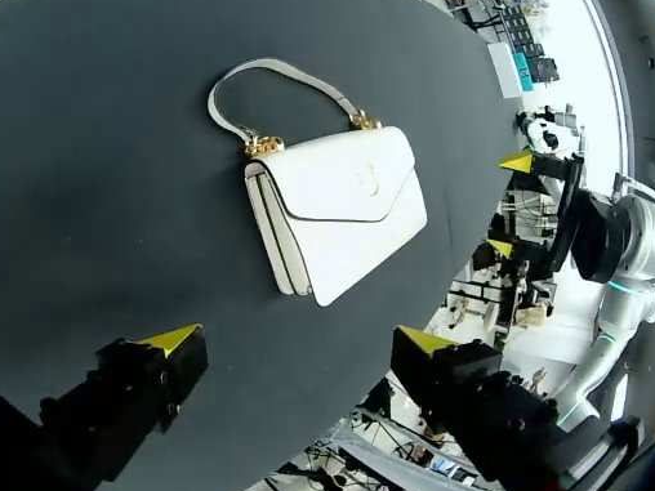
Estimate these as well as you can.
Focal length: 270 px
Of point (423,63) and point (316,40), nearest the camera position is point (316,40).
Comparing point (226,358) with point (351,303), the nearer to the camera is point (226,358).
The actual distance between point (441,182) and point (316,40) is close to 35.2cm.
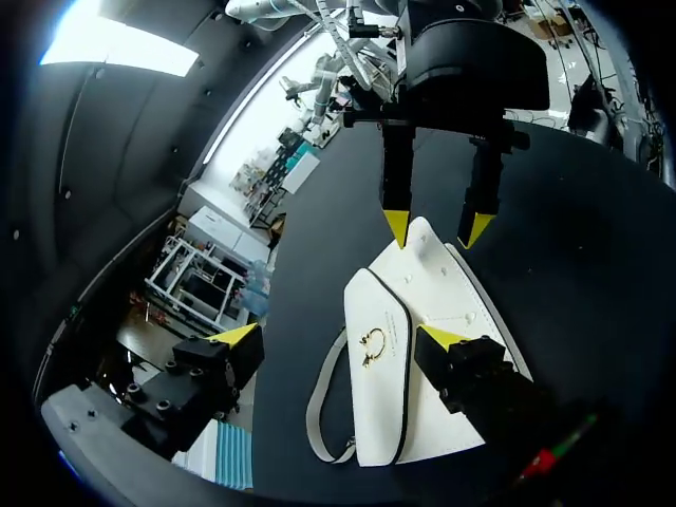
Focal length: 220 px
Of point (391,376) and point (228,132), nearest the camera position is point (391,376).
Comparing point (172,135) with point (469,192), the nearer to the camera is point (469,192).
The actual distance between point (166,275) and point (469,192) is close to 424.1cm.
